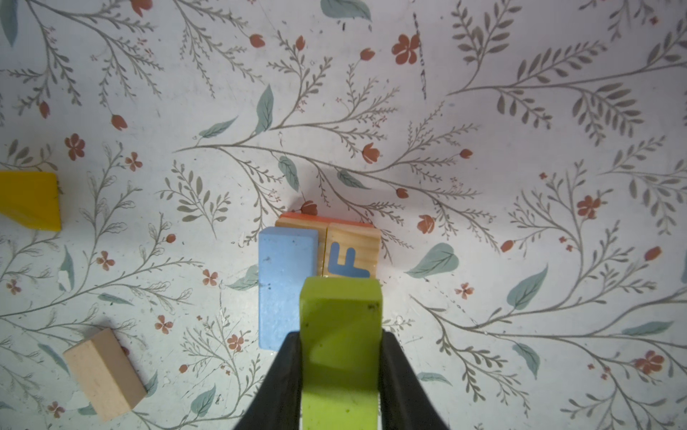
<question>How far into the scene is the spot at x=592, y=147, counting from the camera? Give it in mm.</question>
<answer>About 142 mm from the camera.</answer>
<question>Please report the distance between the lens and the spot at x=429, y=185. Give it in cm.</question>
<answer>15.3 cm, roughly.</answer>
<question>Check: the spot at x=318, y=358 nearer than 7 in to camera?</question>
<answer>yes</answer>
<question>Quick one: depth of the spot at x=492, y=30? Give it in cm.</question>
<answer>Its depth is about 13.9 cm.</answer>
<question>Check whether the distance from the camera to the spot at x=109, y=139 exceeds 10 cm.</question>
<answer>yes</answer>
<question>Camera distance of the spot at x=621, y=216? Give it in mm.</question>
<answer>Roughly 145 mm from the viewpoint.</answer>
